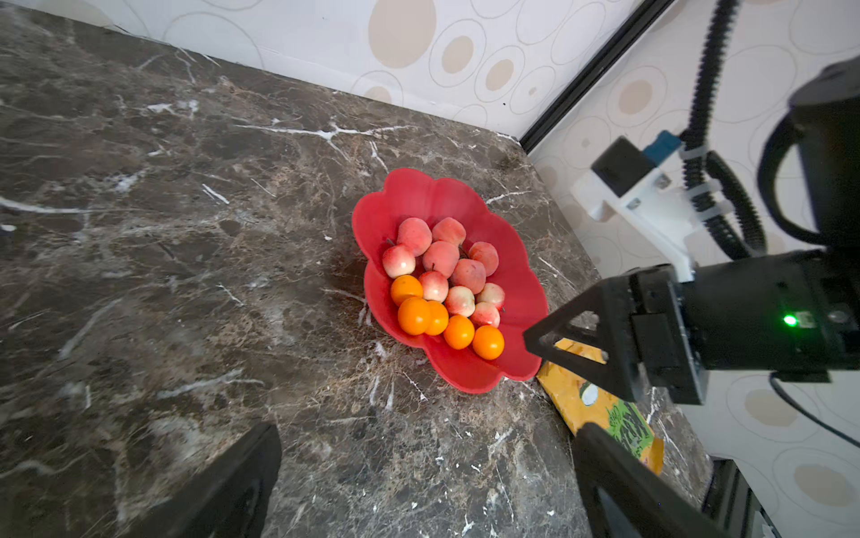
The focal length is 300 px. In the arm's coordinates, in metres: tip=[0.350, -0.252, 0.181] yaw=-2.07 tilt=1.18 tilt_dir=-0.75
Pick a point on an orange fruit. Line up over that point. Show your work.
Orange fruit: pixel (488, 344)
Going straight down, the gripper lands at: (303, 477)
Gap right in the image ≈ 0.152 m
Gap up in the image ≈ 0.110 m
Image right, in the arm's axes = (cos(yaw), sin(yaw)) = (cos(-2.07), sin(-2.07)) = (-0.479, -0.878)
Image up, in the arm's axes = (-sin(yaw), cos(yaw)) = (0.878, -0.479)
Move = gap right * image right + gap up * image up = 0.152 * (-0.479, -0.878) + 0.110 * (0.878, -0.479) = (0.024, -0.186) m
Target = tip + move = (0.350, -0.252) + (0.024, -0.186) = (0.374, -0.438) m
Distance to move = sqrt(0.024^2 + (-0.186)^2) = 0.188 m
Already lined up (within 0.02 m)? 0.188 >= 0.02, so no
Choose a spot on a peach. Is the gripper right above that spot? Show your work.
Peach: pixel (413, 232)
Going straight down, the gripper lands at: (303, 477)
Gap right in the image ≈ 0.060 m
Gap up in the image ≈ 0.214 m
Image right, in the arm's axes = (cos(yaw), sin(yaw)) = (cos(-2.07), sin(-2.07)) = (-0.479, -0.878)
Image up, in the arm's axes = (-sin(yaw), cos(yaw)) = (0.878, -0.479)
Move = gap right * image right + gap up * image up = 0.060 * (-0.479, -0.878) + 0.214 * (0.878, -0.479) = (0.159, -0.155) m
Target = tip + move = (0.350, -0.252) + (0.159, -0.155) = (0.509, -0.407) m
Distance to move = sqrt(0.159^2 + (-0.155)^2) = 0.222 m
Lined up (within 0.02 m)? 0.222 >= 0.02, so no
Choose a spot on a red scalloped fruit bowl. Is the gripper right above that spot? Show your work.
Red scalloped fruit bowl: pixel (413, 195)
Going straight down, the gripper lands at: (303, 477)
Gap right in the image ≈ 0.058 m
Gap up in the image ≈ 0.269 m
Image right, in the arm's axes = (cos(yaw), sin(yaw)) = (cos(-2.07), sin(-2.07)) = (-0.479, -0.878)
Image up, in the arm's axes = (-sin(yaw), cos(yaw)) = (0.878, -0.479)
Move = gap right * image right + gap up * image up = 0.058 * (-0.479, -0.878) + 0.269 * (0.878, -0.479) = (0.208, -0.180) m
Target = tip + move = (0.350, -0.252) + (0.208, -0.180) = (0.558, -0.432) m
Distance to move = sqrt(0.208^2 + (-0.180)^2) = 0.275 m
Lined up (within 0.02 m)? 0.275 >= 0.02, so no
